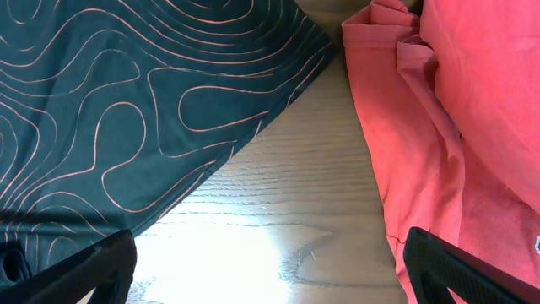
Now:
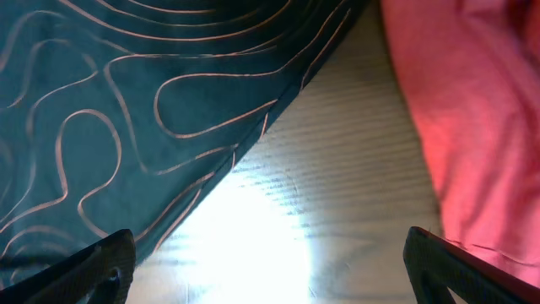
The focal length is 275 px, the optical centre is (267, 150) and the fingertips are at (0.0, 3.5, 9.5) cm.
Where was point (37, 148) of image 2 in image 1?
[80, 127]
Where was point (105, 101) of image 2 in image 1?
[142, 98]
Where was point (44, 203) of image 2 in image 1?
[73, 173]
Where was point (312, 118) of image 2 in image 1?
[292, 129]
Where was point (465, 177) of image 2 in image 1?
[401, 186]
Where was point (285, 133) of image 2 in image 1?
[272, 137]
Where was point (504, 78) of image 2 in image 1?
[425, 116]
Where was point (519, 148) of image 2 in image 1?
[437, 167]
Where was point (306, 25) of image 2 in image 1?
[294, 62]
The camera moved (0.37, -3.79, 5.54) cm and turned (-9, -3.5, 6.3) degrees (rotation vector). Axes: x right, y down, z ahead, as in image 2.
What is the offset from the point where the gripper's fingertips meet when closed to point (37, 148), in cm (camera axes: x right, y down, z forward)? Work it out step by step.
In image 1: (80, 127)
Lens distortion: small
Corrected for the turn = (80, 127) rotated by (9, 3.5, -6.3) degrees = (97, 104)
Parallax in x = 97 − 37 = 60 px
Pixels from centre = 97 − 267 = -170 px
Depth = (focal length × move right − pixels from centre × move ahead) ÷ parallax = (275 × 0.37 − (-170) × 5.54) ÷ 60 = (101.75 − (-941.8)) ÷ 60 = 1043.55 ÷ 60 = 17.4 cm
Right of the camera ≈ -14.8 cm
Down from the camera ≈ -0.2 cm
Offset = (right, down, depth) − fingertips = (-14.8, -0.2, 17.4) − (0.0, 3.5, 9.5) = (-14.8, -3.7, 7.9) cm
Would the fingertips close on that exact spot? no
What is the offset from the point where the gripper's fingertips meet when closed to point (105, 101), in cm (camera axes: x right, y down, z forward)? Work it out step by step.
In image 1: (142, 98)
Lens distortion: small
Corrected for the turn = (142, 98) rotated by (9, 3.5, -6.3) degrees = (150, 67)
Parallax in x = 150 − 105 = 45 px
Pixels from centre = 150 − 267 = -117 px
Depth = (focal length × move right − pixels from centre × move ahead) ÷ parallax = (275 × 0.37 − (-117) × 5.54) ÷ 45 = (101.75 − (-648.18)) ÷ 45 = 749.93 ÷ 45 = 16.7 cm
Right of the camera = (x − centre x) × depth ÷ focal length = (105 − 267) × 16.7 ÷ 275 = -9.8 cm
Down from the camera = (y − centre y) × depth ÷ focal length = (101 − 150) × 16.7 ÷ 275 = -3.0 cm
Offset = (right, down, depth) − fingertips = (-9.8, -3.0, 16.7) − (0.0, 3.5, 9.5) = (-9.8, -6.5, 7.2) cm
Would the fingertips close on that exact spot? no
